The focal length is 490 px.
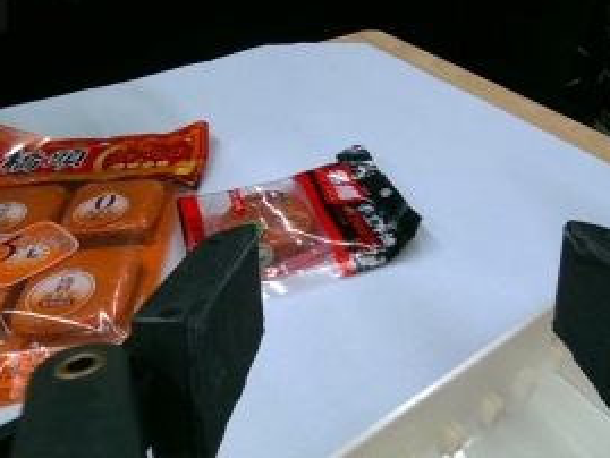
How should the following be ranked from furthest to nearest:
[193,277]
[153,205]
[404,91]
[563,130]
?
[404,91], [563,130], [153,205], [193,277]

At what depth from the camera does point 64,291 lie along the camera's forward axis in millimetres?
298

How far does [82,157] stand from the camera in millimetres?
433

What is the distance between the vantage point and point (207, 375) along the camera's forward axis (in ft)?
0.24

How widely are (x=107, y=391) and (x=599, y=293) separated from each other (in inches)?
2.95

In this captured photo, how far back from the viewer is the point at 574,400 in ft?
0.77

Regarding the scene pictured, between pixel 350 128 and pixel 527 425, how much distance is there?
0.31m

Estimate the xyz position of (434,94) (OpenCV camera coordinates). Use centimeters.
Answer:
(13.8, -14.4, 50.8)

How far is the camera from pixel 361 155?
1.291ft

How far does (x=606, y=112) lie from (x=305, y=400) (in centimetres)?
188.0

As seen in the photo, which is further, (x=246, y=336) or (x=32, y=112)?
(x=32, y=112)

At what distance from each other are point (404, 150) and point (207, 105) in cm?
21.2

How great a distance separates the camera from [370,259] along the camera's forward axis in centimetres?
32.2

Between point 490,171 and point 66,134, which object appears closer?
point 490,171

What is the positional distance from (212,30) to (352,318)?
43.00 inches

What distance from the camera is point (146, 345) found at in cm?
6.9

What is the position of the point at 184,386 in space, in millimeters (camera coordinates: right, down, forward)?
(-16, 21, 69)

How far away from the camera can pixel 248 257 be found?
0.293 feet

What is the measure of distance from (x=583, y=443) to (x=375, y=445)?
11.1 cm

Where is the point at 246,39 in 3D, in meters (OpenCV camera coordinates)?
(-0.148, -0.490, 1.294)

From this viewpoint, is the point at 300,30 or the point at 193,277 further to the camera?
the point at 300,30

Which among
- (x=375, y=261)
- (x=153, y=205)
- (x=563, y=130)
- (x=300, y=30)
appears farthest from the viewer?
(x=300, y=30)

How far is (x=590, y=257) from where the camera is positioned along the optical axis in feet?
0.26
